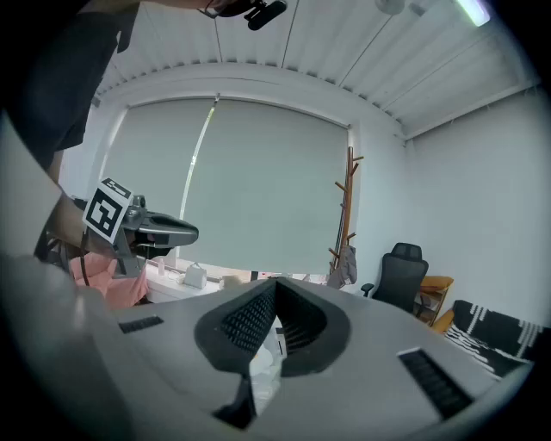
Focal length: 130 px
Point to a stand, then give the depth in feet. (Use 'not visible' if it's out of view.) (347,198), 2.5 feet
